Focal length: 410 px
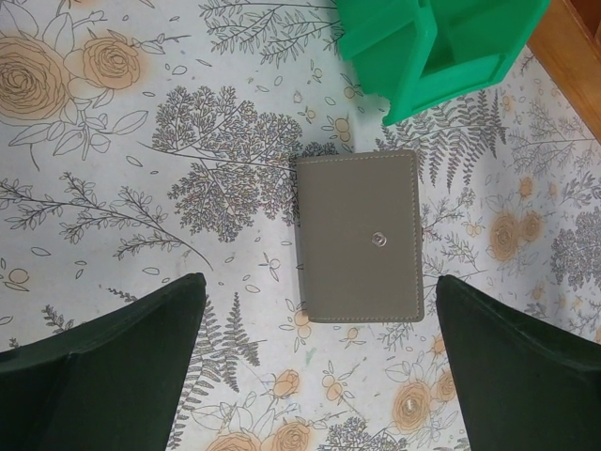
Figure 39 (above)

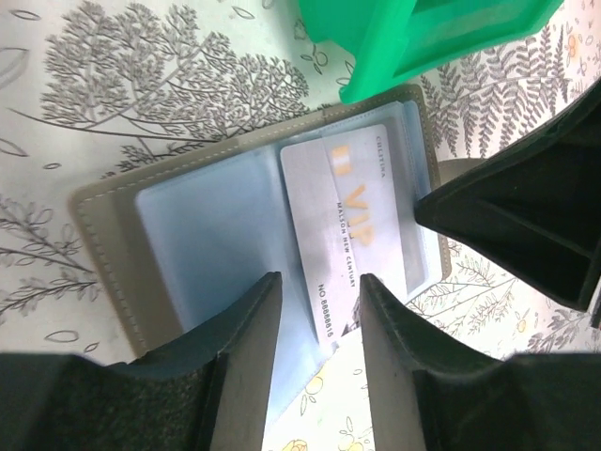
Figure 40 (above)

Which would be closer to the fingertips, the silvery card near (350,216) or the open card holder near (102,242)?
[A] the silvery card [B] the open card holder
A
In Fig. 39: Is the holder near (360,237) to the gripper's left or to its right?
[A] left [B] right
B
